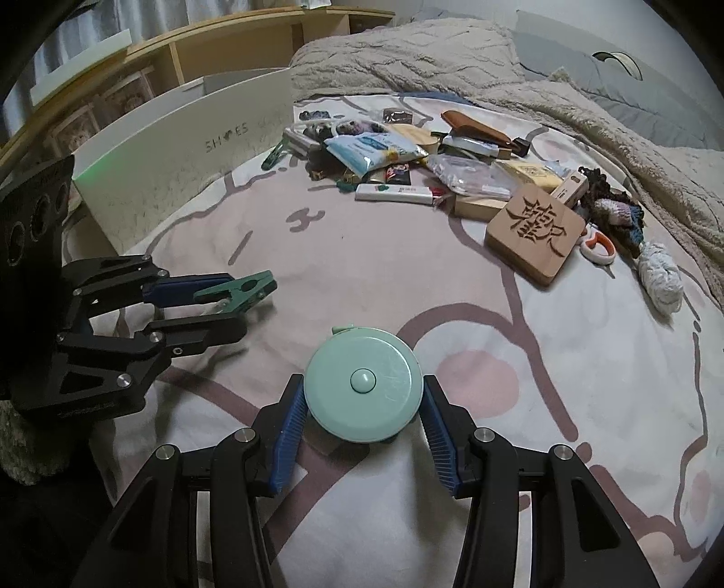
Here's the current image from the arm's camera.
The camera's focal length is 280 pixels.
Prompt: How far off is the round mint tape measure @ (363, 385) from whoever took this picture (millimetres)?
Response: about 106 millimetres

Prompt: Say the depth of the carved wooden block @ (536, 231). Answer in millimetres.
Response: about 174 millimetres

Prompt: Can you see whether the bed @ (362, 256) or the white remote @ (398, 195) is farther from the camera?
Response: the white remote

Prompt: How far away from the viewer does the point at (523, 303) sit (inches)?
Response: about 6.3 inches

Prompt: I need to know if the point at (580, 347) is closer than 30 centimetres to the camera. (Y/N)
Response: Y

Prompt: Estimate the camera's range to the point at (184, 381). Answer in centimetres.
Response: about 13.4 centimetres

